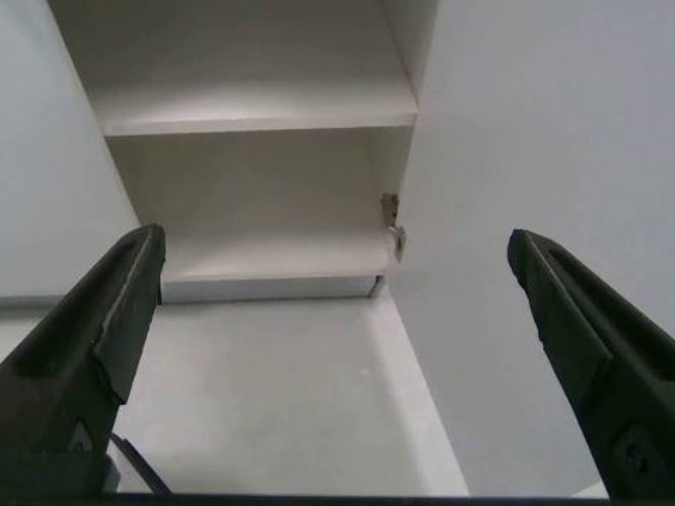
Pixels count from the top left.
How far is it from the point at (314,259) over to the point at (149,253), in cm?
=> 63.9 centimetres
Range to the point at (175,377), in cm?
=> 73.2 centimetres
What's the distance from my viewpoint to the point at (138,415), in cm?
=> 69.3 centimetres
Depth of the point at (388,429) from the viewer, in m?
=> 0.690 metres
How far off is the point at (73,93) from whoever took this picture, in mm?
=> 483 millimetres
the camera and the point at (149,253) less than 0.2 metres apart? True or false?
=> true
